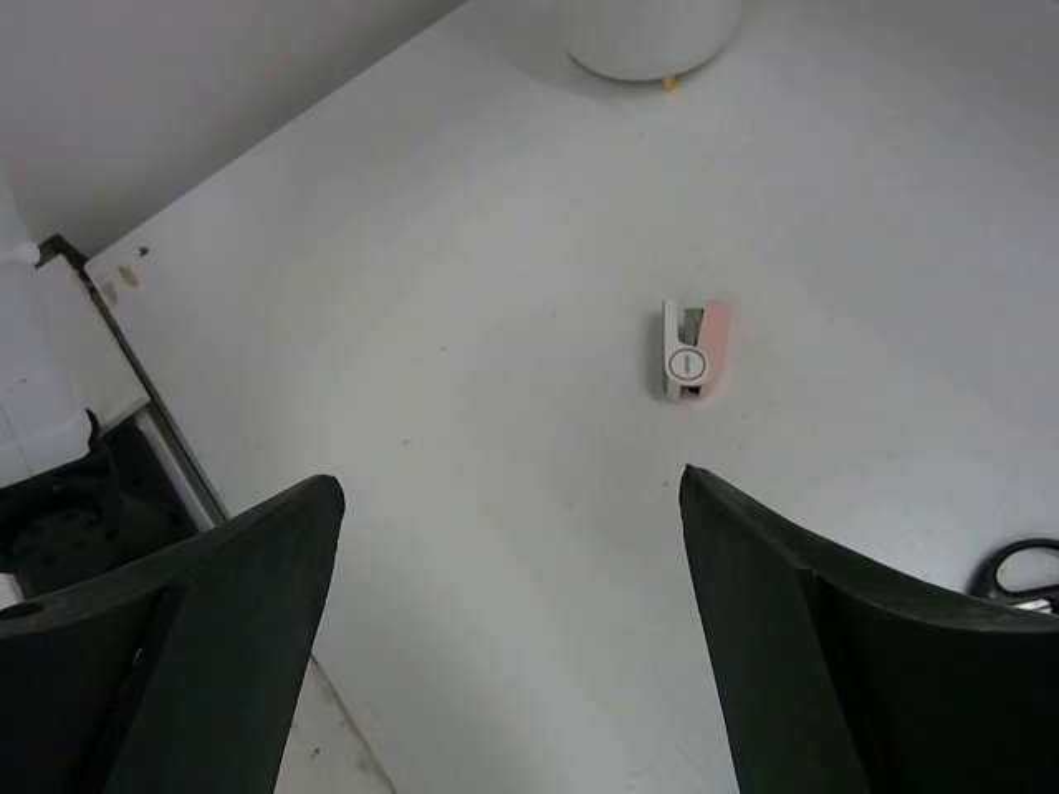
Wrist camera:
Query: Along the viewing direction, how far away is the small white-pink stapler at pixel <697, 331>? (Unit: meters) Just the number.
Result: 0.392
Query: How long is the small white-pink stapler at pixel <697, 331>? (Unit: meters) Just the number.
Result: 0.056
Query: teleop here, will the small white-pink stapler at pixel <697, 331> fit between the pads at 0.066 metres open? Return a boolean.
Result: true
